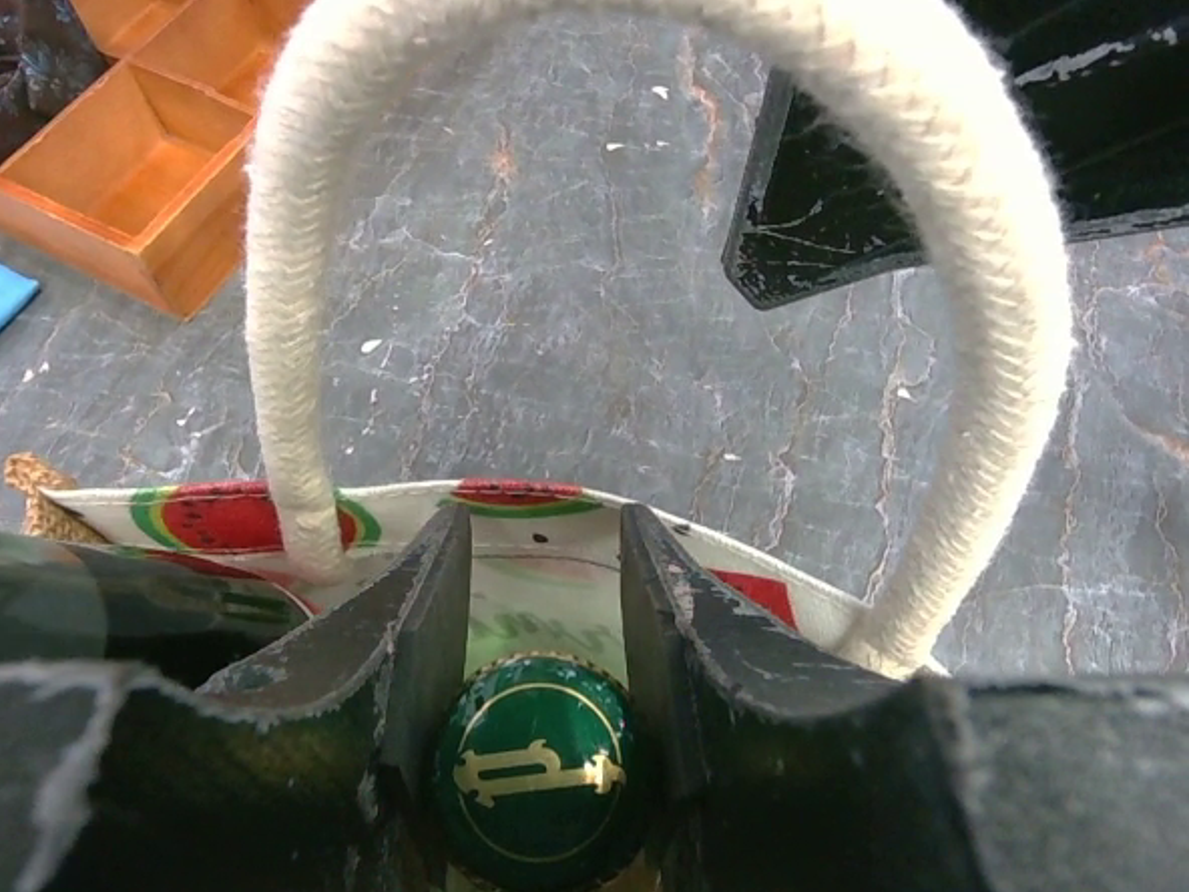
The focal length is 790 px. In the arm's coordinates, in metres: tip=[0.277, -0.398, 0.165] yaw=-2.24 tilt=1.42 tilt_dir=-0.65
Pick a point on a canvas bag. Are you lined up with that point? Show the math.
Canvas bag: at (838, 11)
Spot straight below the gripper: (546, 521)
Gap right in the picture ~ 0.027 m
Gap up in the picture ~ -0.009 m (measured parallel to the ground, though from here the point appears above the landing spot)
Picture right, in the arm's axes = (cos(yaw), sin(yaw)) = (cos(-2.24), sin(-2.24)) = (-0.620, -0.784)
Picture up, in the arm's axes = (-sin(yaw), cos(yaw)) = (0.784, -0.620)
Move = gap right * picture right + gap up * picture up = 0.027 * (-0.620, -0.784) + (-0.009) * (0.784, -0.620) = (-0.024, -0.016) m
Target = tip + move = (0.277, -0.398) + (-0.024, -0.016) = (0.253, -0.414) m
Distance to move = sqrt((-0.024)**2 + (-0.016)**2) = 0.029 m
Lined up (within 0.02 m)? 0.029 >= 0.02, so no
